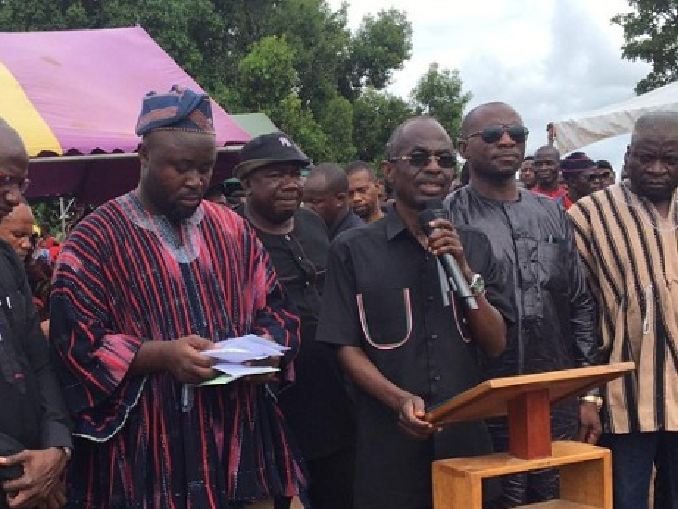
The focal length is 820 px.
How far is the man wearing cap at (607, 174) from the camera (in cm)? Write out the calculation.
Edges: (603, 160), (603, 189)
Physical span ~ 25.8 cm
Apparent span = 189 - 160 = 29 px
Depth = focal length * physical span / apparent span = 820 * 25.8 / 29 = 729.5 cm
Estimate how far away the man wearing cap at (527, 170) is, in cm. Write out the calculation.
Edges: (525, 156), (527, 189)
Physical span ~ 33.9 cm
Apparent span = sqrt((527 - 525)**2 + (189 - 156)**2) = 33 px
Depth = focal length * physical span / apparent span = 820 * 33.9 / 33 = 842.4 cm
